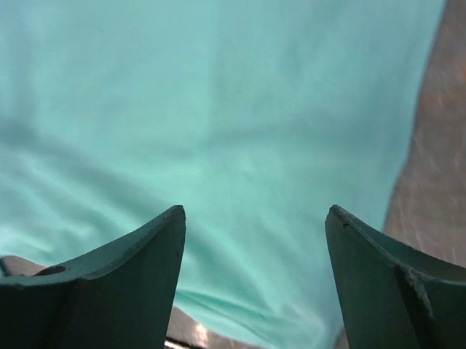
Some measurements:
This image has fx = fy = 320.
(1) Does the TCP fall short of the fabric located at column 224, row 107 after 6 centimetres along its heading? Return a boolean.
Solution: true
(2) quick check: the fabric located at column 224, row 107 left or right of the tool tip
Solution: left
